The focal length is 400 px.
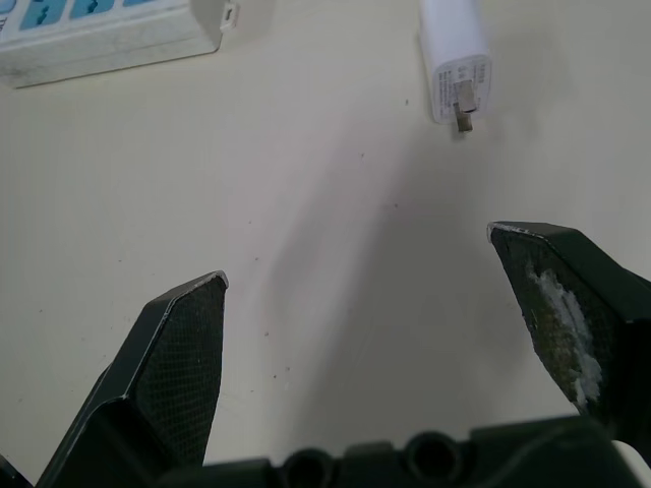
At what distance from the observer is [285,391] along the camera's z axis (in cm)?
15.3

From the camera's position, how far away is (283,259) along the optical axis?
6.83 inches

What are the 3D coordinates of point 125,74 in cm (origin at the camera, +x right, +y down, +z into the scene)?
(-11.7, -10.2, 23.9)

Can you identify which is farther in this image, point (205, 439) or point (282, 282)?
point (282, 282)

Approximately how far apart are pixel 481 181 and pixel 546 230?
8.1cm

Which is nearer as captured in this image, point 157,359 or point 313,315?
point 157,359

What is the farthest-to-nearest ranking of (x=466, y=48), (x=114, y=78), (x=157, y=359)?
(x=114, y=78), (x=466, y=48), (x=157, y=359)

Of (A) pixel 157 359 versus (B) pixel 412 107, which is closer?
(A) pixel 157 359

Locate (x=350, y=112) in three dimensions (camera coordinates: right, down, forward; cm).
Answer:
(1.4, -6.1, 18.6)

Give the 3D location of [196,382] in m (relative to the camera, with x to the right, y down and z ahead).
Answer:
(-0.024, 0.027, 0.078)

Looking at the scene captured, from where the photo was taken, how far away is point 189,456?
0.070m

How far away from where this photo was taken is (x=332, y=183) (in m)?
0.179

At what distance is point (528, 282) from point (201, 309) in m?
0.070

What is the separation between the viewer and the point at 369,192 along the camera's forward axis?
6.73 inches

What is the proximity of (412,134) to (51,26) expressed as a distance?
21.2cm

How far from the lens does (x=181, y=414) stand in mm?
70

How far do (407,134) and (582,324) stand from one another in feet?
0.403

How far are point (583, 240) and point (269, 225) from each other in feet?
0.424

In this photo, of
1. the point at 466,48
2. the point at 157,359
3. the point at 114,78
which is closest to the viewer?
the point at 157,359

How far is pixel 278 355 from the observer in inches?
6.26

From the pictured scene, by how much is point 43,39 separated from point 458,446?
28.3cm

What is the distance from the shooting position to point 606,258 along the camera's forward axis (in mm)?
68

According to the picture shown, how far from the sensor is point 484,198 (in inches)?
6.05
